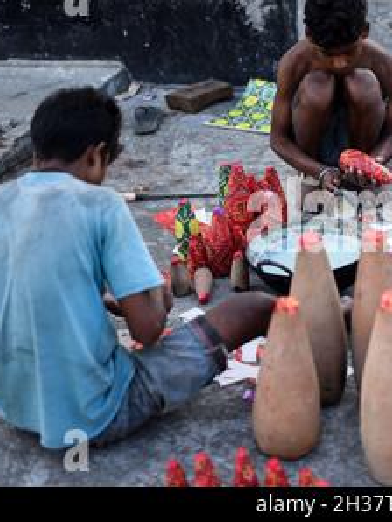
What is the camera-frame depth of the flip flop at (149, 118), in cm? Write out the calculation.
Edges: (132, 116), (165, 116)
Actual size across the line of sight ≈ 18.8 cm
Apparent size = 165 − 132 = 33 px
Focal length ≈ 1040 px
Depth = focal length × actual size ÷ apparent size = 1040 × 18.8 ÷ 33 = 592.5 cm
